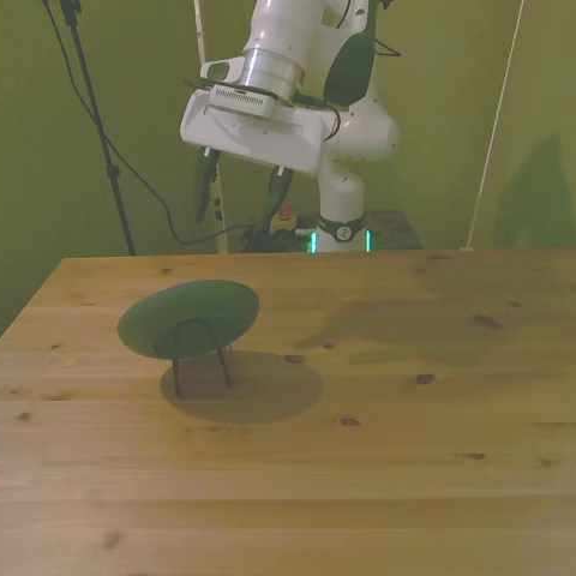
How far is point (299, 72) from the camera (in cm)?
59.3
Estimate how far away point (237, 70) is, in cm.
59.2
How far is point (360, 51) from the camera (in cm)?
64.5
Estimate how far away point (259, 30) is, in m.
0.583
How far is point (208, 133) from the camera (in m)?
0.628
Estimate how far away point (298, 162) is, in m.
0.592
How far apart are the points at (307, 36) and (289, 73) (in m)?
0.053
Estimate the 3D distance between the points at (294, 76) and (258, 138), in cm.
8.8
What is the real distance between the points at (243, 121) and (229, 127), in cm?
2.0
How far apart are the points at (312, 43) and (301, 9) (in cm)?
4.4
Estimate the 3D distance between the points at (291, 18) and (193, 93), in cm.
15.5
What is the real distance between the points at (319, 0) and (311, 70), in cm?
9.4
